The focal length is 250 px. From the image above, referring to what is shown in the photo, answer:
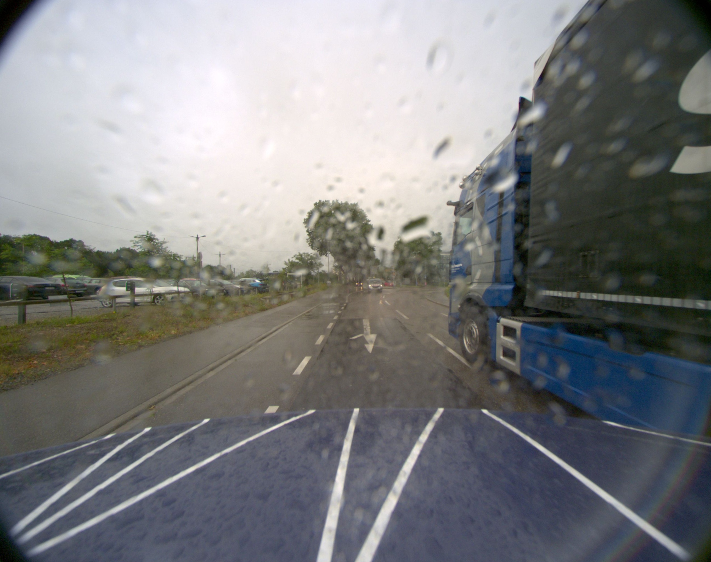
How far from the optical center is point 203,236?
38721mm

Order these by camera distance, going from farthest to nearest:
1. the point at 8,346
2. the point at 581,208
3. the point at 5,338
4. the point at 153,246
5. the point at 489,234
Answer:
1. the point at 153,246
2. the point at 5,338
3. the point at 8,346
4. the point at 489,234
5. the point at 581,208

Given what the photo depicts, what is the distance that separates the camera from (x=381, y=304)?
15.2 m

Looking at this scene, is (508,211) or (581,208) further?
(508,211)

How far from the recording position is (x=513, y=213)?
10.8ft

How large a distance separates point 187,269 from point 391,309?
31.1 ft

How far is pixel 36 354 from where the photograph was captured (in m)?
4.62

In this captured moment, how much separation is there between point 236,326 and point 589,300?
937cm

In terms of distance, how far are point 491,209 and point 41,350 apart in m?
8.49

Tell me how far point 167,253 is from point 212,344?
20.8 feet

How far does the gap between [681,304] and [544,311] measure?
145cm

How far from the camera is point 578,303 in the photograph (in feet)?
7.20

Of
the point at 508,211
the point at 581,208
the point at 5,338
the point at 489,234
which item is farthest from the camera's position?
the point at 5,338

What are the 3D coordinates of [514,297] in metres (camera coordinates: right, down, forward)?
(2.02, 0.18, 3.20)

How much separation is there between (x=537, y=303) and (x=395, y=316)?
25.0ft

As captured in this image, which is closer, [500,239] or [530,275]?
[530,275]

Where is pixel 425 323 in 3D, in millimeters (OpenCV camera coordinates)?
(2361, 1388, 8650)

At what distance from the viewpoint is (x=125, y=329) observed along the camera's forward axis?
21.3ft

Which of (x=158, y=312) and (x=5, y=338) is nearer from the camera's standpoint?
(x=5, y=338)

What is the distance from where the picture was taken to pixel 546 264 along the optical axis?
106 inches

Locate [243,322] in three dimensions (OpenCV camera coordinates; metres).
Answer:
(-4.40, 1.51, 9.71)

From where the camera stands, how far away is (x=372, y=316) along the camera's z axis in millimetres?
10337

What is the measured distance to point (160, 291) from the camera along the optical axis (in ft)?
40.5
